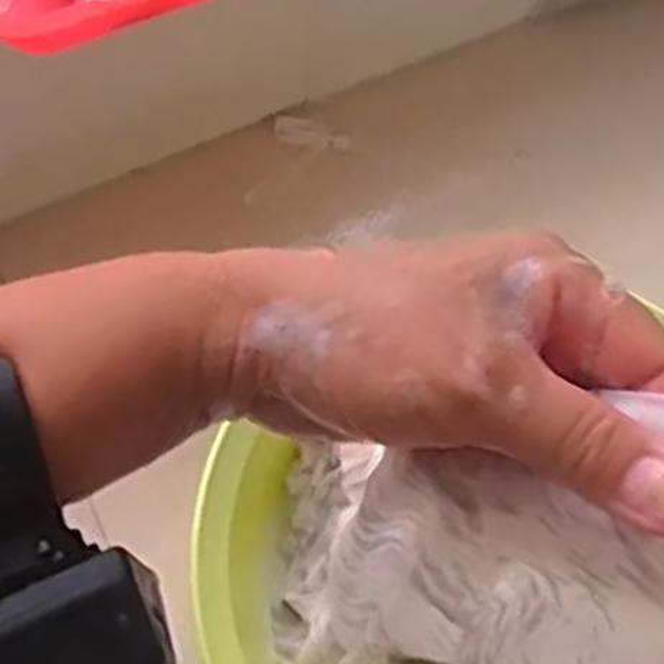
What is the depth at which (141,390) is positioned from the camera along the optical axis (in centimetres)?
23.2

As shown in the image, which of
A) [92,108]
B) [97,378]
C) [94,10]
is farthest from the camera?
[92,108]

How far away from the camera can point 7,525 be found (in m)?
0.23

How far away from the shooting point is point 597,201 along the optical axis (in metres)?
0.80

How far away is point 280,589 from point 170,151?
33.7 cm

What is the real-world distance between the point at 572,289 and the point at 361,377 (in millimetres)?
56

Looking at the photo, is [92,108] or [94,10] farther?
[92,108]

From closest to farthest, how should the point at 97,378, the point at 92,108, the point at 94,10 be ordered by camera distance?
the point at 97,378 < the point at 94,10 < the point at 92,108

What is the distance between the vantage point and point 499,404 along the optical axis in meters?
0.23

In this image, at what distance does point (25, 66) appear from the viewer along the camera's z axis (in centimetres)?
59.0

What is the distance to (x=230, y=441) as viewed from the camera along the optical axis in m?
0.56

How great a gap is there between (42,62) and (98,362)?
0.43 meters

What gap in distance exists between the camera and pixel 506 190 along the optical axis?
763 millimetres

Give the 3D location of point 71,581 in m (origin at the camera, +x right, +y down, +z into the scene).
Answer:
(-0.061, 0.058, 0.228)

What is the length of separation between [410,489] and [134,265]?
0.329 ft

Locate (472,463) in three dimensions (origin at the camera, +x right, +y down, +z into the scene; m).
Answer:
(0.036, 0.033, 0.254)

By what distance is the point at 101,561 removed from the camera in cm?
22.9

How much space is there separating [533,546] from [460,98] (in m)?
0.56

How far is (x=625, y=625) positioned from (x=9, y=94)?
48.1 cm

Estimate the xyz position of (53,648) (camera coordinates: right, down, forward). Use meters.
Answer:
(-0.064, 0.073, 0.226)

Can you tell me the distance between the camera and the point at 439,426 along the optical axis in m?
0.23
